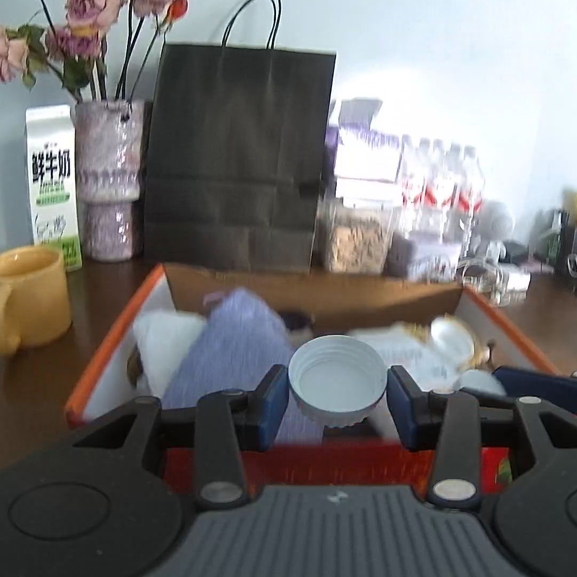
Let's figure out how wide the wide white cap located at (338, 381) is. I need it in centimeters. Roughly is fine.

The wide white cap located at (338, 381): about 3 cm.

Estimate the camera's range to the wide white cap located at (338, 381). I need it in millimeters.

Maybe 141 mm.

